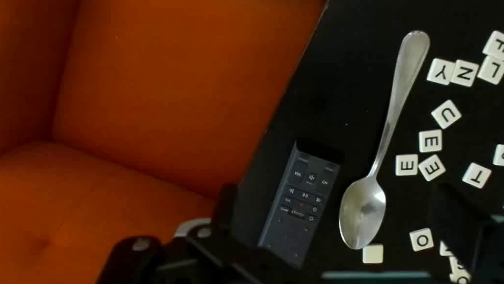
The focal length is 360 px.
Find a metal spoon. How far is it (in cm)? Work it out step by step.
Pixel: (364, 210)
Opposite edges: (351, 249), (409, 32)
Size in the image = √((409 - 351)² + (249 - 32)²) = 225 px
True size ≈ 19.6 cm
Depth = focal length · true size / size in the image = 360 · 19.6 / 225 = 31.4 cm
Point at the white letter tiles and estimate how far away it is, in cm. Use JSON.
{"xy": [430, 141], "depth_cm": 32.0}
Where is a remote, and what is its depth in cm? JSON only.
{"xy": [300, 203], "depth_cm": 32.1}
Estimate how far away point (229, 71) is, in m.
0.736
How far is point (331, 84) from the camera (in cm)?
31.5
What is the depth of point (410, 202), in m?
0.334
